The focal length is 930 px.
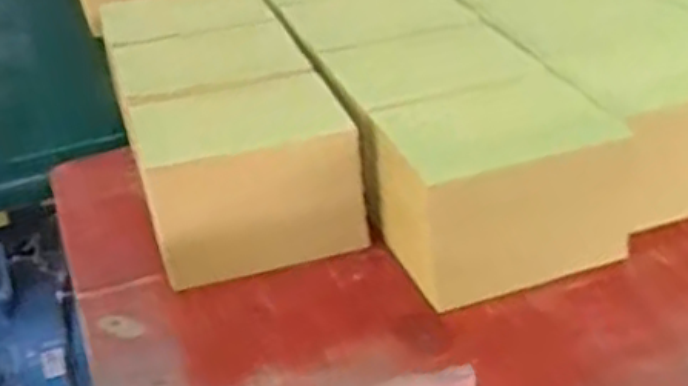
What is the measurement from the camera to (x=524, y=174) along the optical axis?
25.67 inches

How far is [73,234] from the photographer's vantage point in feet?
2.79

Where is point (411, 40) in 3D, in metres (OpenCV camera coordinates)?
(0.059, -0.133, 0.815)

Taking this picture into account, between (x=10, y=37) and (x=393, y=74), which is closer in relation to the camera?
(x=393, y=74)

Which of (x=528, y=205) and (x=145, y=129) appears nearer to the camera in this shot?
(x=528, y=205)

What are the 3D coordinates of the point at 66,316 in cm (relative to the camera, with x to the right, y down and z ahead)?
(-39.8, 17.7, 132.8)

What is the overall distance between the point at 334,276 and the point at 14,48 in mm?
625

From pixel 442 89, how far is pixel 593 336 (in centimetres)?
22.2

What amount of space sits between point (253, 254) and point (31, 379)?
80.7cm

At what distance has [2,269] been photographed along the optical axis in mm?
1273

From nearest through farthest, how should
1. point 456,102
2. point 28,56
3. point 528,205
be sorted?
point 528,205 < point 456,102 < point 28,56

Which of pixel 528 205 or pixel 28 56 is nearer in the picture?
pixel 528 205

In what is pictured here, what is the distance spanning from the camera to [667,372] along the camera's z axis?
62.1 centimetres

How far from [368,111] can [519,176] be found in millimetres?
136

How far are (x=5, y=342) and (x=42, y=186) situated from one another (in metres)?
0.54

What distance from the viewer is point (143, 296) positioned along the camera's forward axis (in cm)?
72.3

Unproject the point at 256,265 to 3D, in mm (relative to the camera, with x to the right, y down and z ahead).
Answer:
(-69, 57, 732)

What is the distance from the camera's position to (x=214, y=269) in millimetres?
725

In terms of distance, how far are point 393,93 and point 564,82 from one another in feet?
0.46

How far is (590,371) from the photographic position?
24.52 inches

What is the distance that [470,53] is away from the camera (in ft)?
2.58

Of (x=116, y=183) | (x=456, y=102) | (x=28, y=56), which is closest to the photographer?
(x=456, y=102)

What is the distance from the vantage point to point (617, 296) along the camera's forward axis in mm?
686
